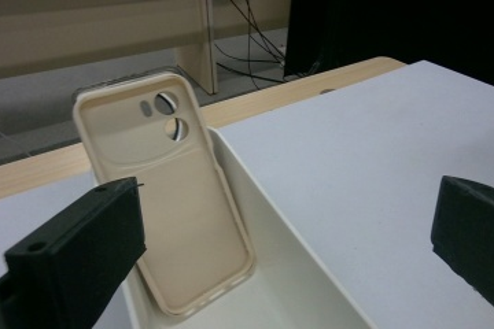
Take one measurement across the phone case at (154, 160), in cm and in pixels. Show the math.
Real span ≈ 17.6 cm
Edges: (124, 80), (207, 301)
Apparent span = sqrt((207 - 124)^2 + (301 - 80)^2) = 236 px
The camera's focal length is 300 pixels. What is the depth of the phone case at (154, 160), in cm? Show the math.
Depth = focal length * real span / apparent span = 300 * 17.6 / 236 = 22.4 cm
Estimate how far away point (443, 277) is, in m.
0.249
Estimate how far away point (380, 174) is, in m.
0.350
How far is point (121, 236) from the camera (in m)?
0.077
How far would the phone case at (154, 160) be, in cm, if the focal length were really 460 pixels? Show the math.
Depth = focal length * real span / apparent span = 460 * 17.6 / 236 = 34.3 cm
